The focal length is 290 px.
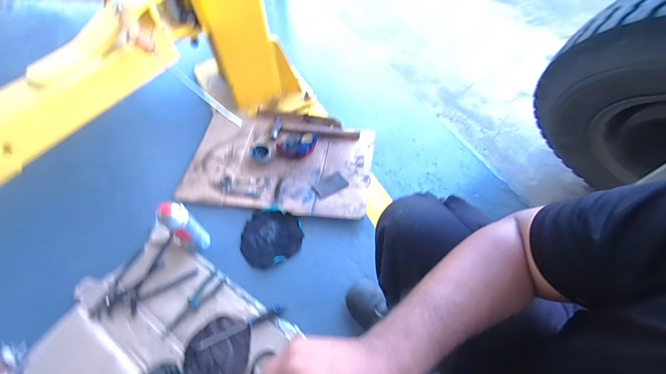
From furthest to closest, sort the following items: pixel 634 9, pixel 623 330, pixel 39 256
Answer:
pixel 39 256 → pixel 634 9 → pixel 623 330

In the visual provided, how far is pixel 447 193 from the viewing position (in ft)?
3.276

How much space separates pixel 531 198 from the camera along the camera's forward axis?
100.8 centimetres

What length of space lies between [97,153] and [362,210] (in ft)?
3.258

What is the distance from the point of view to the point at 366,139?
1.111 m

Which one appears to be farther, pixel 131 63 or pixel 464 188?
pixel 464 188

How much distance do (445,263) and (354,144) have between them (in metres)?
0.814

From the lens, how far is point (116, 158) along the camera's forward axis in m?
1.074

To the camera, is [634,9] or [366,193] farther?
[366,193]

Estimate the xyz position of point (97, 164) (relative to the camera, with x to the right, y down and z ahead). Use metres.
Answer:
(-0.858, -0.083, 1.054)

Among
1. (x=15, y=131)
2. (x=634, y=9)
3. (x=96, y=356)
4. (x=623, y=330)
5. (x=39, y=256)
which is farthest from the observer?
(x=39, y=256)

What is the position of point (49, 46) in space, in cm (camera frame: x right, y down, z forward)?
(-175.3, -87.1, 179.3)

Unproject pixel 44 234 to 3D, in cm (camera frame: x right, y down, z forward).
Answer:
(-93.3, 15.5, 93.8)

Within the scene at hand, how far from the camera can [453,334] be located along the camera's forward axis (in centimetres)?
26.4

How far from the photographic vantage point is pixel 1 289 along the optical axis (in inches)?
33.27

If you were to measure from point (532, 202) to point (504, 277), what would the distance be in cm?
88.0

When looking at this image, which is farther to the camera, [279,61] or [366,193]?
[279,61]

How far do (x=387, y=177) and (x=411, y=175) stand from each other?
95mm

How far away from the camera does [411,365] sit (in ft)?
0.766

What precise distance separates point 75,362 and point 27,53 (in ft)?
6.620

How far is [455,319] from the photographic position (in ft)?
0.882

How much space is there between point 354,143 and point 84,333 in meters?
0.978

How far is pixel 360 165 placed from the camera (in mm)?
1050
